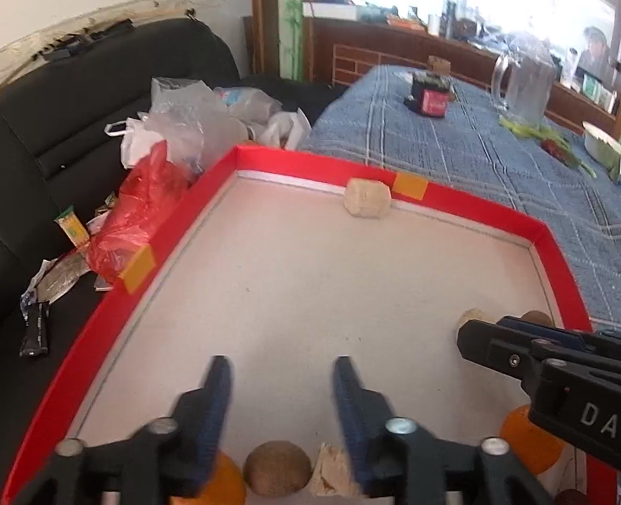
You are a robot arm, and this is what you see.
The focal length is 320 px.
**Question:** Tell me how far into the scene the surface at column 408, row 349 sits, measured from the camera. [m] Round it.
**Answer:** It's roughly 0.15 m from the lens.

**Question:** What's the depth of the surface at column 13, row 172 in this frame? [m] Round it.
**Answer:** About 0.51 m from the camera.

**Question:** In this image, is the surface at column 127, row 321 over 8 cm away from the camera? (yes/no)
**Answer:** yes

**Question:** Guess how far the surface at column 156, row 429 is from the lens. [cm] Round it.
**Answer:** 6 cm, roughly.

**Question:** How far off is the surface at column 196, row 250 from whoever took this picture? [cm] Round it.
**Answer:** Depth: 18 cm.

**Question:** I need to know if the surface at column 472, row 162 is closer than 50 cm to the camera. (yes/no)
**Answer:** yes

